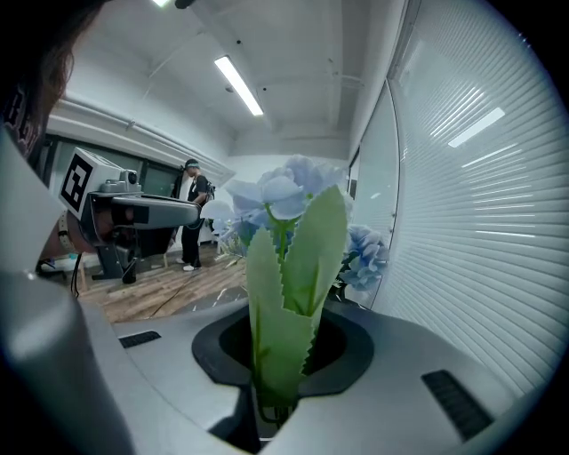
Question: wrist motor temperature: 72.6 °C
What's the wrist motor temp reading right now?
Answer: 72.6 °C

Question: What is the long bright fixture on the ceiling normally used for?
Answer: It's normally used to light up the room.

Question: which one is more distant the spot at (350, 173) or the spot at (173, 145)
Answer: The spot at (350, 173)

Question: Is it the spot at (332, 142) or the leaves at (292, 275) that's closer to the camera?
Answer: The leaves at (292, 275)

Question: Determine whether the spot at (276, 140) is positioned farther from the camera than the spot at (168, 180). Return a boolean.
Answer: True

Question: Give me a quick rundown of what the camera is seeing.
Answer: It's a wide fisheye view of an indoor room with a wood-look floor and a white ceiling. Artificial-looking flowers with green leaves are right in front of the camera, between grey gripper parts. A person stands further back on the left near some grey equipment, and a white ridged surface fills the right side.

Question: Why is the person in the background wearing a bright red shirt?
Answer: The shirt isn't red, the person is dressed in dark clothing.

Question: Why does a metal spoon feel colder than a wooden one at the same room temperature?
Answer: Metal conducts heat away from your hand faster than wood does.

